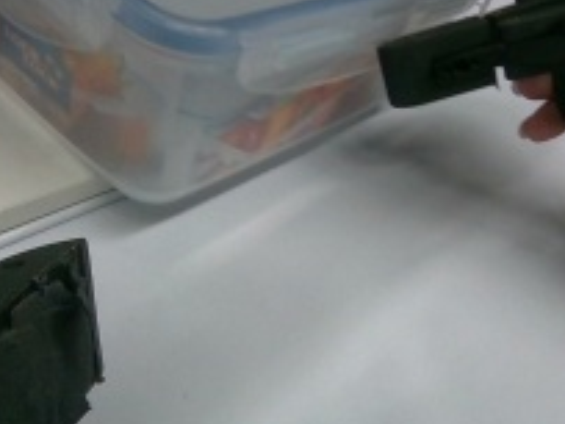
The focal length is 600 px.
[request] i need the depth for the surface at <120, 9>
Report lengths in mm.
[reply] 159
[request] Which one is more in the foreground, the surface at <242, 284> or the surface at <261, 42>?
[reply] surface at <261, 42>
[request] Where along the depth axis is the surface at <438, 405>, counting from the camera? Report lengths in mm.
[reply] 191
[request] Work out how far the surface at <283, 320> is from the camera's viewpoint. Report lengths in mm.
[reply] 199
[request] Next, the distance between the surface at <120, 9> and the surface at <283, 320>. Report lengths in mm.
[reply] 104
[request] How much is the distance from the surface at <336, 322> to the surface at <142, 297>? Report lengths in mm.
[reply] 64
